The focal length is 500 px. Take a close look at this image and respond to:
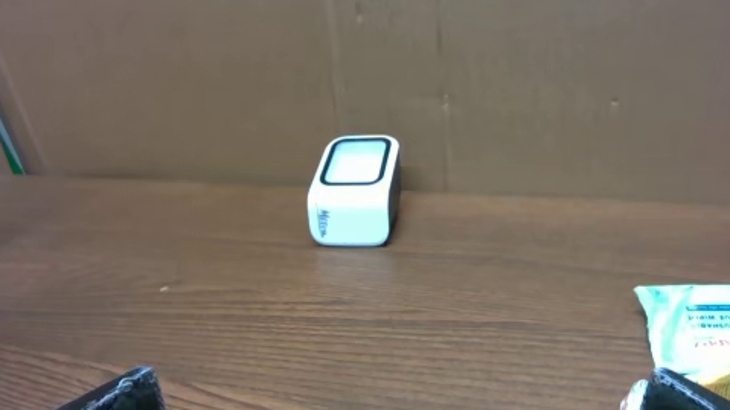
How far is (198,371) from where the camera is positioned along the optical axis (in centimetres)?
38.7

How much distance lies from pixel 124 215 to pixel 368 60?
39.6cm

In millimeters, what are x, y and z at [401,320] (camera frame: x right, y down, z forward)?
(31, 97, 411)

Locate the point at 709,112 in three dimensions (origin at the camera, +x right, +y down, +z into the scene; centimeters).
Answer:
(36.2, -9.8, 49.5)

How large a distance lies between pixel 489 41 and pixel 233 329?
0.407 m

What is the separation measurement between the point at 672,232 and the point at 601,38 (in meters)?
0.216

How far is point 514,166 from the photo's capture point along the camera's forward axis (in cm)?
60.0

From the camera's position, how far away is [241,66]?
69.7 centimetres

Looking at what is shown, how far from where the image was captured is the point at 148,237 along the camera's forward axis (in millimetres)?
628

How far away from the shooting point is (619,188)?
560mm

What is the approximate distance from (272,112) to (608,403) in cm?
55.8

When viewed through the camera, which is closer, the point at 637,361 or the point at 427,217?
the point at 637,361

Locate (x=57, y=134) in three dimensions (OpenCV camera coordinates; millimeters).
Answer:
(-533, -121, 898)

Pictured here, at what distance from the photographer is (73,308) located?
0.494 meters

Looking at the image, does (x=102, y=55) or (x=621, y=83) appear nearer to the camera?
(x=621, y=83)

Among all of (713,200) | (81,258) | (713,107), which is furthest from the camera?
(81,258)

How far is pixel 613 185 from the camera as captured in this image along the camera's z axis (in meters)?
0.561

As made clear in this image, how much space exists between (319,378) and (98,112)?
681 mm

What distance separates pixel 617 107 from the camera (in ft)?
1.731

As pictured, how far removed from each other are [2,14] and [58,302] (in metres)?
0.580

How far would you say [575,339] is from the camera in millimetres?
362

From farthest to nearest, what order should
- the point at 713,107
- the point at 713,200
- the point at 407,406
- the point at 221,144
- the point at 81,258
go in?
1. the point at 221,144
2. the point at 81,258
3. the point at 713,200
4. the point at 713,107
5. the point at 407,406

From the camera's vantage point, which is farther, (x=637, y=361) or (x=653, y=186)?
(x=653, y=186)
